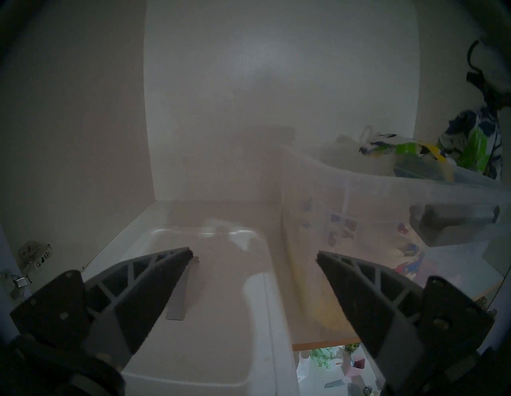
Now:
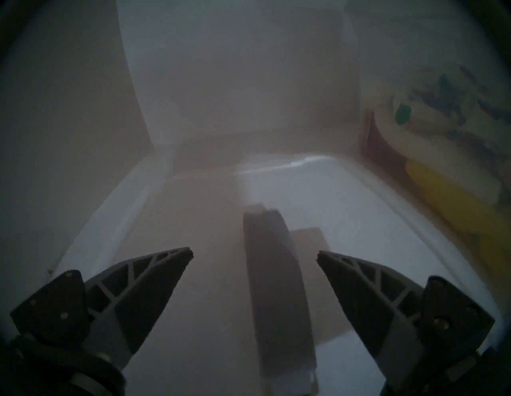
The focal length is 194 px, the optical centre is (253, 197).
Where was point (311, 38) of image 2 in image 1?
[270, 147]
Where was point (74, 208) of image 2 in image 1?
[103, 237]
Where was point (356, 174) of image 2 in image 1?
[261, 244]
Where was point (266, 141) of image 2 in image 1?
[229, 212]
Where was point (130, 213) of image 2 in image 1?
[134, 246]
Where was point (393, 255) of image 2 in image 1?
[244, 286]
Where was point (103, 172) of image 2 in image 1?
[122, 217]
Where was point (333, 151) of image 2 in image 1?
[263, 227]
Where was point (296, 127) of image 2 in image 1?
[255, 203]
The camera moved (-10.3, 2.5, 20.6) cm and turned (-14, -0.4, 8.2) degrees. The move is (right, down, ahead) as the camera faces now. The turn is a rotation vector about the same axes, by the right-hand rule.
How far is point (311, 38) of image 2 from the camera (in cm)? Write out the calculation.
Match in image 1: (270, 147)
Lens distortion: too large to triangulate
Estimated depth ≈ 37.7 cm
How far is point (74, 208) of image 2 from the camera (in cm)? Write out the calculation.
Match in image 1: (103, 237)
Lens distortion: too large to triangulate
Estimated depth ≈ 21.4 cm
